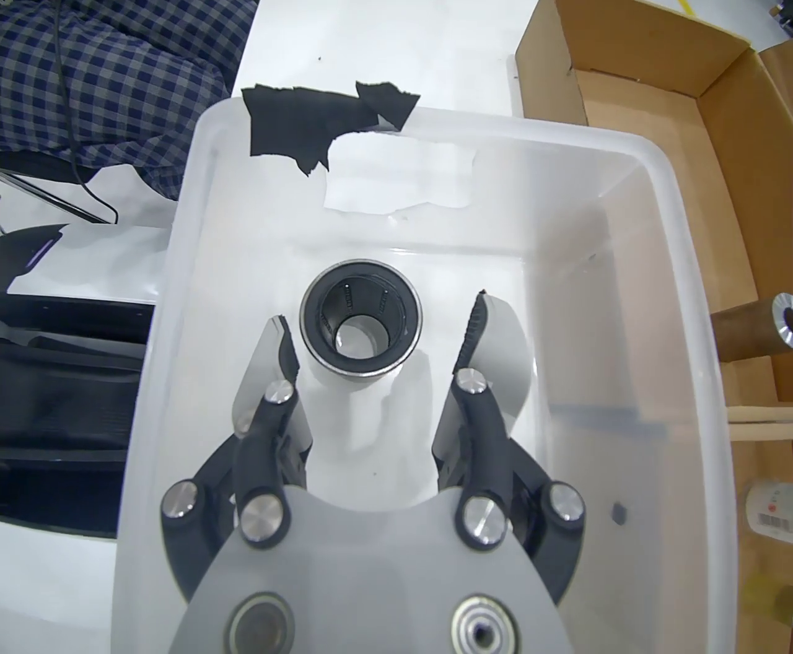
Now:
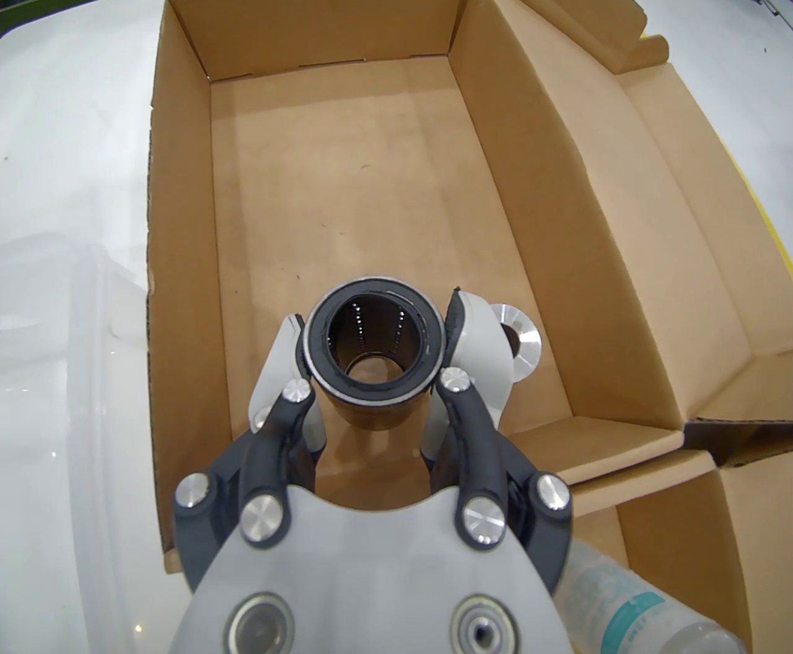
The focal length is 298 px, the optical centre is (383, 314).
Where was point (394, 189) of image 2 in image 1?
hidden
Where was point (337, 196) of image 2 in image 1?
hidden
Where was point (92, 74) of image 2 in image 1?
[400, 16]
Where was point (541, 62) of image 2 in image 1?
out of view
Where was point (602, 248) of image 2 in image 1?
out of view
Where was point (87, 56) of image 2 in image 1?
out of view
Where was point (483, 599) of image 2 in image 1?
on the gripper
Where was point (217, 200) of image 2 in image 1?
hidden
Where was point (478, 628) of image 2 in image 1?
on the gripper
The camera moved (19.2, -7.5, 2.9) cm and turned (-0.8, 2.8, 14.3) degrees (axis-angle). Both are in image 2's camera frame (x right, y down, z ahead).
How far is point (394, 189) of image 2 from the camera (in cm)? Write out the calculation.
In image 1: hidden, so can't triangulate
Depth ≈ 21.3 cm
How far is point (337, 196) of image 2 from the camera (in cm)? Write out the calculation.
In image 1: hidden, so can't triangulate
Depth ≈ 21.0 cm
